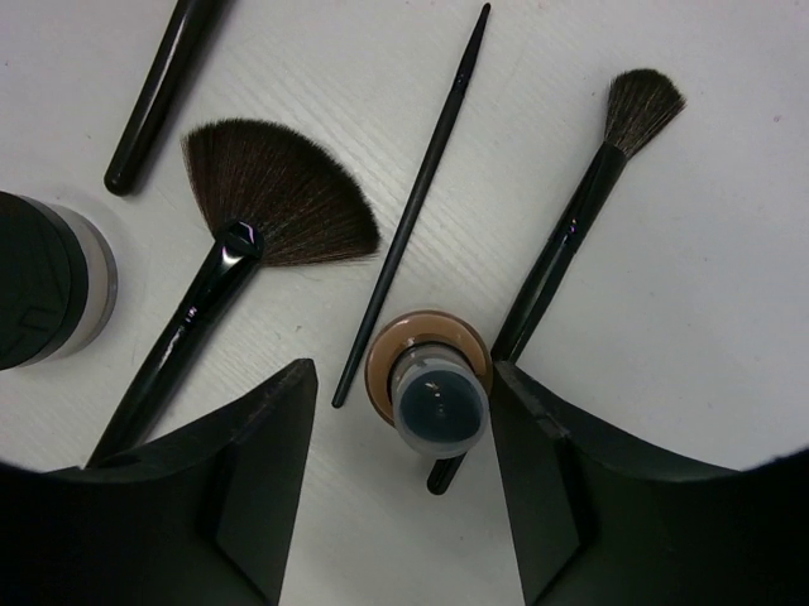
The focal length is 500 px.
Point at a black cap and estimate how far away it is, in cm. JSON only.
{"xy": [43, 265], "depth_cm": 16.3}
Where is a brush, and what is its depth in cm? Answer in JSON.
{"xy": [279, 205], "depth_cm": 17.9}
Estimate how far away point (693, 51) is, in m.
0.19
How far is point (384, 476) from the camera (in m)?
0.19
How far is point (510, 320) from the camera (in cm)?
18.4
